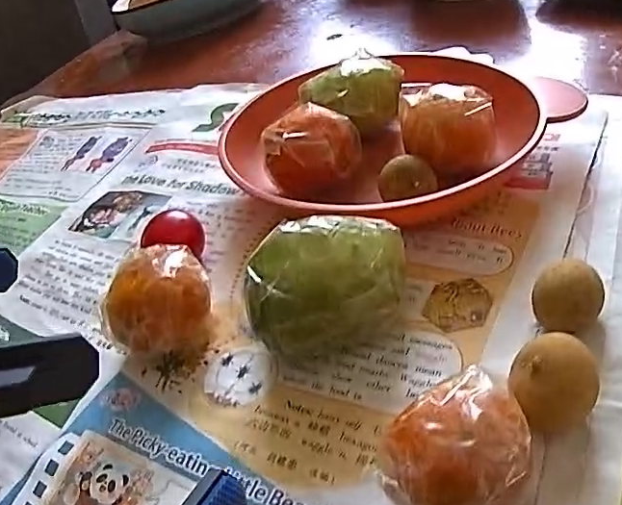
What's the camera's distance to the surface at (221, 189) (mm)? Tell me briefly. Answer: Maybe 298 mm.
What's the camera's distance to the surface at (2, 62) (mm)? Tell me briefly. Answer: Maybe 1045 mm.
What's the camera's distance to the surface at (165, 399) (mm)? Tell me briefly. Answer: Maybe 204 mm.
